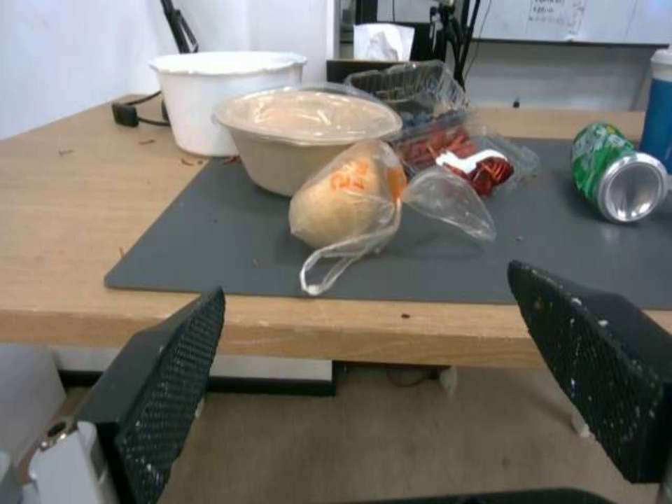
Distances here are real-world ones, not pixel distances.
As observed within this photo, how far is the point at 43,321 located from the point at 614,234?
1.638ft

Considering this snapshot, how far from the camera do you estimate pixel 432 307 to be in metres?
0.25

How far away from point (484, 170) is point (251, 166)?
0.27m

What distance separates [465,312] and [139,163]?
0.45m

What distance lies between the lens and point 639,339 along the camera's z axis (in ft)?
0.25

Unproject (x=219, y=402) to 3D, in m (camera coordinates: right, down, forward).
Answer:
(-0.395, 0.376, 1.171)

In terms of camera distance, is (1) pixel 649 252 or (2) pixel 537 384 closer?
(1) pixel 649 252

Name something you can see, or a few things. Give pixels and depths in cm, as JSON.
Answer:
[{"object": "beige bowl", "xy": [302, 140], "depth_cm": 31.4}, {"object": "mat", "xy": [230, 239], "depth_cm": 31.9}, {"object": "knotted bag", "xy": [351, 203], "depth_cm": 26.7}, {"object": "counter", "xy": [62, 209], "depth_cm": 36.4}, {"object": "green can", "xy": [620, 178], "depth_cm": 33.8}]

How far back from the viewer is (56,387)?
43.81 inches

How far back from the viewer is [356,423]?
111.5cm

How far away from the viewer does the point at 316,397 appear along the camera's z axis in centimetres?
119.2

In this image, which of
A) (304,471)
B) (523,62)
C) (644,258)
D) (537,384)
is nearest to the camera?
(644,258)

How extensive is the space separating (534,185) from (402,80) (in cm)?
21.3

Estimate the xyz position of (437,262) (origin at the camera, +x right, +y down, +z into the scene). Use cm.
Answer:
(8.9, 0.4, 29.3)

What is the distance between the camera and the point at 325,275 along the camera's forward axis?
0.28m

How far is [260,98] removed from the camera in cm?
42.9

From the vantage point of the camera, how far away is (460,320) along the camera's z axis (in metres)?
0.24

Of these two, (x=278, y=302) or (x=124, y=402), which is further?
(x=278, y=302)
